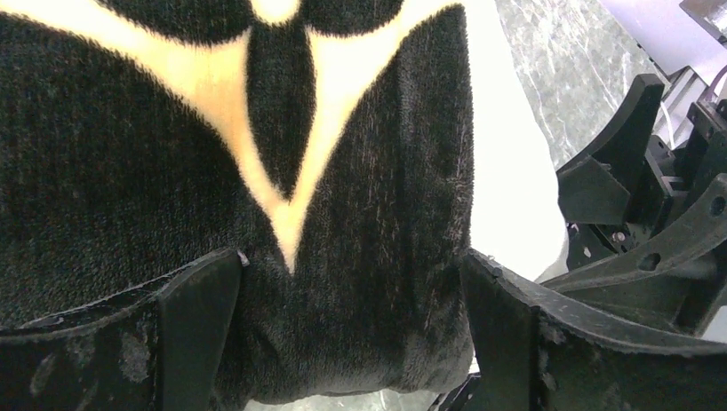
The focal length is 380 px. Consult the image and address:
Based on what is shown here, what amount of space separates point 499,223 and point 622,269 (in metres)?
0.062

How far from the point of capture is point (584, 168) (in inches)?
9.80

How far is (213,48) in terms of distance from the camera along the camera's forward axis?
0.134 meters

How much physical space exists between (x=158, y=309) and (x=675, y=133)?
69.1 cm

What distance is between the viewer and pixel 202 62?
134 millimetres

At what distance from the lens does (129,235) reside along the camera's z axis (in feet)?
0.434

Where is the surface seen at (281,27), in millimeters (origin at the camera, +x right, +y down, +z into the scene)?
(-29, -63, 136)

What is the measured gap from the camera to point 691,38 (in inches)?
22.88

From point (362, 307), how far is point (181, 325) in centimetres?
6.9

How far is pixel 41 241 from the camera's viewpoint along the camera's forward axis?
4.90 inches

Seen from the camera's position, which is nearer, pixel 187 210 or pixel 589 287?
pixel 187 210

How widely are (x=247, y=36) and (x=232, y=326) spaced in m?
0.105

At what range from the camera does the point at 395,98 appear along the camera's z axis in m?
0.144

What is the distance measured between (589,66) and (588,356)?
59.1cm

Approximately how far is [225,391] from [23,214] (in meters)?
0.090

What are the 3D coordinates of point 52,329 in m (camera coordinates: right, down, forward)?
(-0.057, 0.023, 0.069)

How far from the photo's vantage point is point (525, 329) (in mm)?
87

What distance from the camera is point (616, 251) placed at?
17.43 inches

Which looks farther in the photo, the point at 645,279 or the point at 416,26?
the point at 645,279

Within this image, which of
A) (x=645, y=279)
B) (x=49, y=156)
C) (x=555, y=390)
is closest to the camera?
(x=555, y=390)

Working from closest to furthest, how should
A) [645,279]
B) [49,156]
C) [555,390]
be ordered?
[555,390]
[49,156]
[645,279]

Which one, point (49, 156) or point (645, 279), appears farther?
point (645, 279)

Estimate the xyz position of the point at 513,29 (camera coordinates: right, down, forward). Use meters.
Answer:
(0.198, -0.233, 0.505)
